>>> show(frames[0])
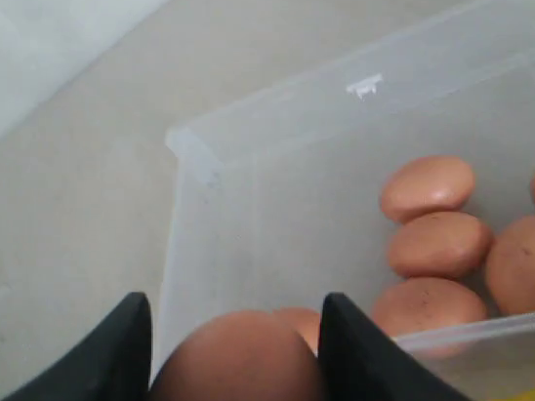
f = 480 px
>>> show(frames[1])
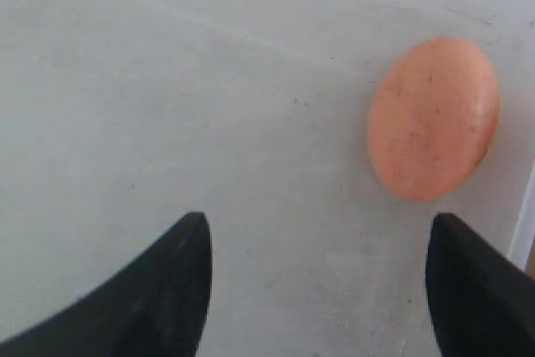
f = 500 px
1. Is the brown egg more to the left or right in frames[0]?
Right
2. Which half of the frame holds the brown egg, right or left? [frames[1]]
Right
